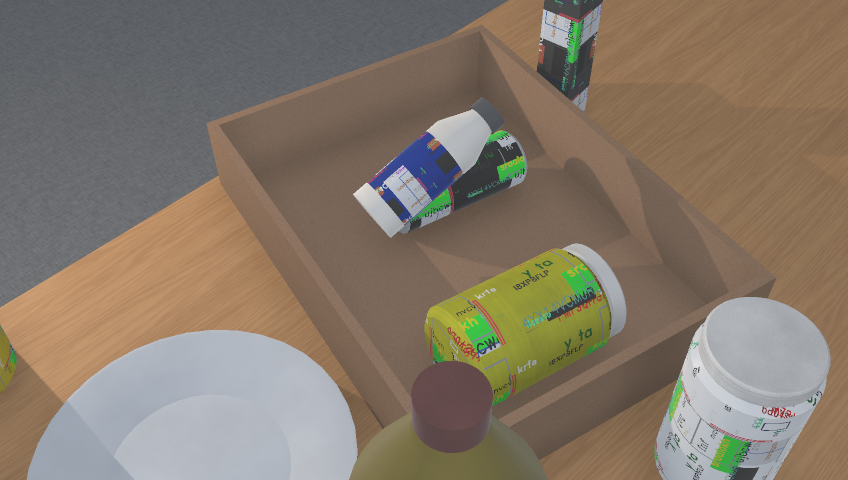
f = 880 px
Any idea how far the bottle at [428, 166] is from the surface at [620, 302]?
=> 7.4 in.
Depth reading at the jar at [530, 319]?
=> 25.0 in.
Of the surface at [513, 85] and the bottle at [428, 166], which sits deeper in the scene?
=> The surface at [513, 85].
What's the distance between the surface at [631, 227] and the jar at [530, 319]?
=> 8.3 in.
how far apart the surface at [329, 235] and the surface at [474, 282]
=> 5.6 in.
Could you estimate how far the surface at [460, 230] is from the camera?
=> 31.7 in.
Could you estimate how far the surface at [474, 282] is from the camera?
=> 30.1 in.
